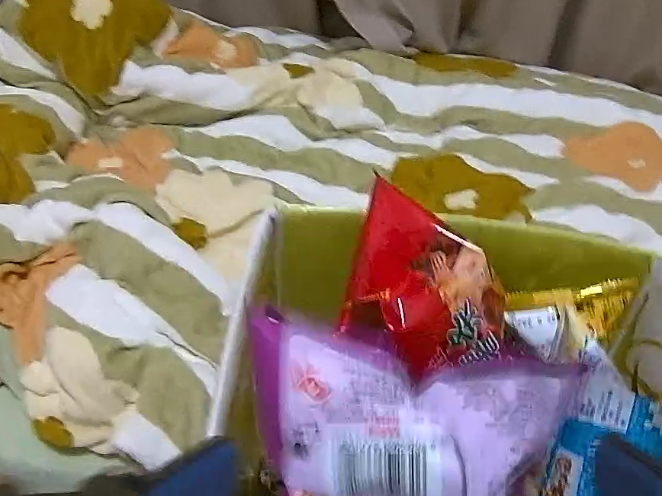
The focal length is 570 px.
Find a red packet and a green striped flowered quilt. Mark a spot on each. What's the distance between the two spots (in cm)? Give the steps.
Red packet: at (425, 286), depth: about 24.9 cm
Green striped flowered quilt: at (112, 141), depth: about 84.0 cm
Offset in the image plane: about 58.9 cm
Depth offset = 84.0 - 24.9 = 59.1 cm
Distance = sqrt(offset in the image plane^2 + depth offset^2) = sqrt(58.9^2 + 59.1^2) = 83.4 cm
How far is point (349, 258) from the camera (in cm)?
32.2
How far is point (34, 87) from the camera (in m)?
0.79
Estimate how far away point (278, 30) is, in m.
1.19
